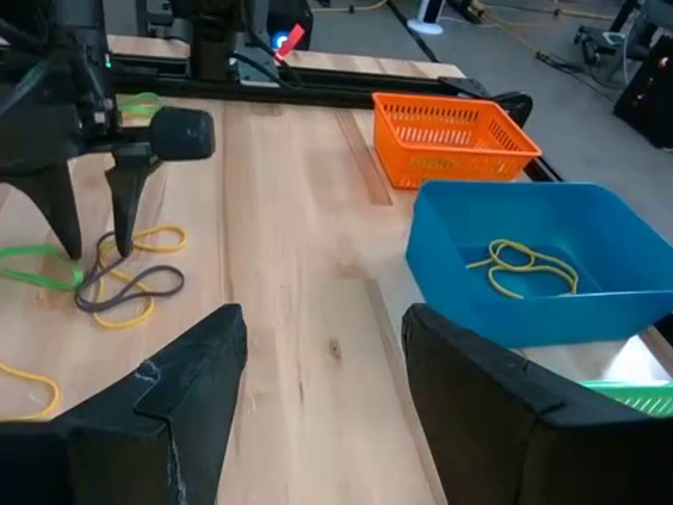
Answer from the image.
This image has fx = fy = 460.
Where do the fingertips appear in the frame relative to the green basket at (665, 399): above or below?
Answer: above
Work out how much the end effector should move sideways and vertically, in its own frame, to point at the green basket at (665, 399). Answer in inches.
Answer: 8.2 in right, 4.7 in down
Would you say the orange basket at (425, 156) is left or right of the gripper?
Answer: right
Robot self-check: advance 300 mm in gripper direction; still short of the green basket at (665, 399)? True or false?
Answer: false
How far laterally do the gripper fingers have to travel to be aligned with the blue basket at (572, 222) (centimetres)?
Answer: 25.0 cm right
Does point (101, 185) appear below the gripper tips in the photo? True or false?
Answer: false
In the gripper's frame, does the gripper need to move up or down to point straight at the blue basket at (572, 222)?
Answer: down
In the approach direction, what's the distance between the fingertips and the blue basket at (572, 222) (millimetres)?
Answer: 303 mm
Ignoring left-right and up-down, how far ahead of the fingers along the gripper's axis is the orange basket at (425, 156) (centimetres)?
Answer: 34.1 cm
